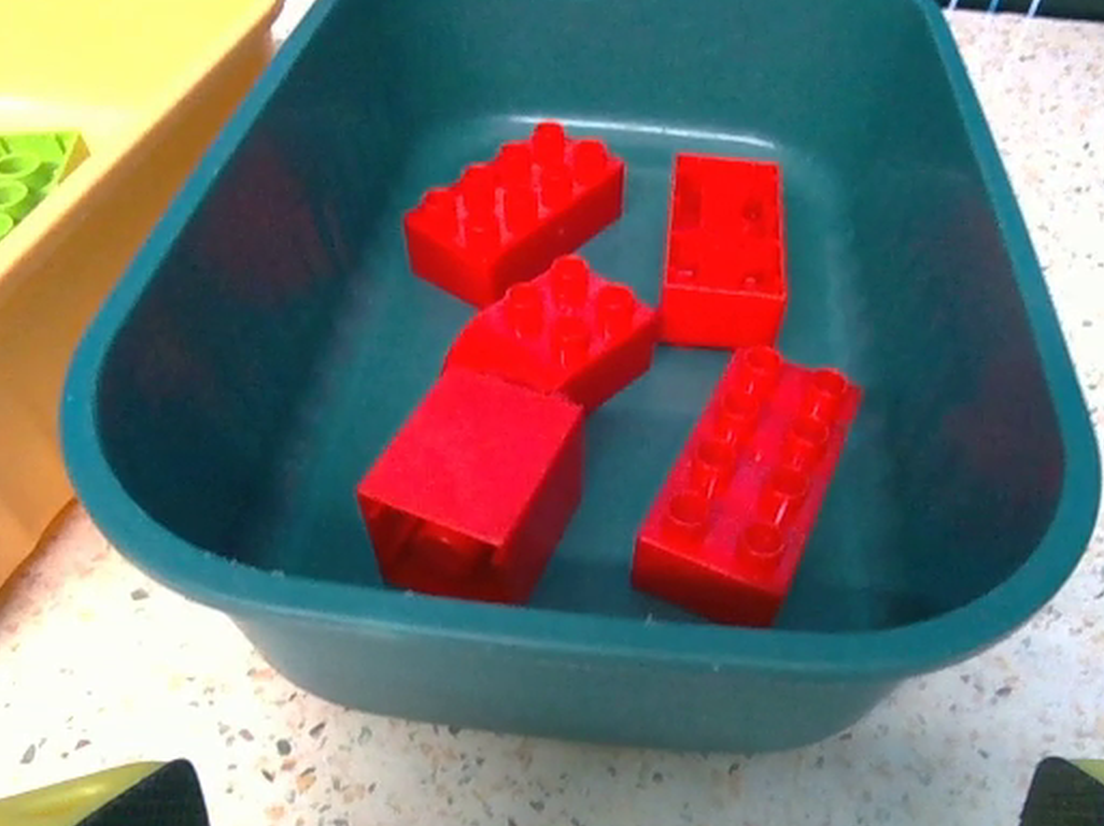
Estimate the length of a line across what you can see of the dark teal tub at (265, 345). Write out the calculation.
Physical size ≈ 16.3 cm
Edge pixels: (76, 359), (1068, 359)
Size in the image = 1068 − 76 = 992 px
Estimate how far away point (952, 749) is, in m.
0.169
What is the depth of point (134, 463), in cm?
13.2
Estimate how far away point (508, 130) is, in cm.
28.8
